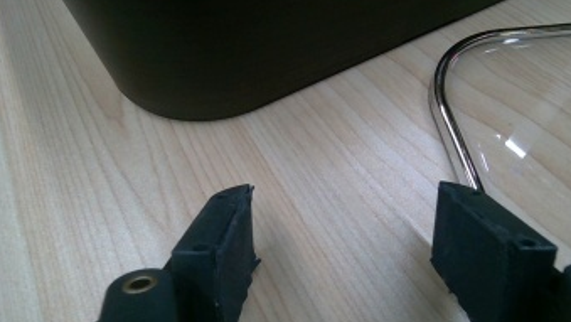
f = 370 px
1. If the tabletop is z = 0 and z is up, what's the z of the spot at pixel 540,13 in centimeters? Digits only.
0.0
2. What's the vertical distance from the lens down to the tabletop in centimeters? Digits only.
10.3
